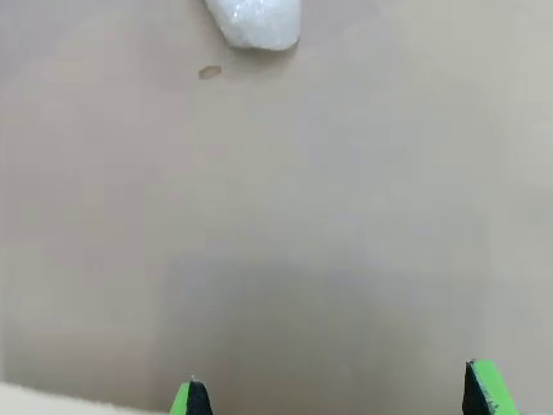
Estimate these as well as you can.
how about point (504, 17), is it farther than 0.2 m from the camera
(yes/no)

yes

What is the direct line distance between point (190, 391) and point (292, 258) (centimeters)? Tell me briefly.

distance from point (190, 391) to point (292, 258) is roughly 18.3 cm

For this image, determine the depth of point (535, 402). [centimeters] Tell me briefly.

The range from the camera to point (535, 402) is 29.0 cm.

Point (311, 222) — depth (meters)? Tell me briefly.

The z-distance from the camera to point (311, 222) is 0.309 m.

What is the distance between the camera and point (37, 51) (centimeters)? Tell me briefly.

Point (37, 51) is at a depth of 33.1 cm.

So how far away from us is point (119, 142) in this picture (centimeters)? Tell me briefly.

From the viewpoint of this photo, point (119, 142) is 31.9 cm away.

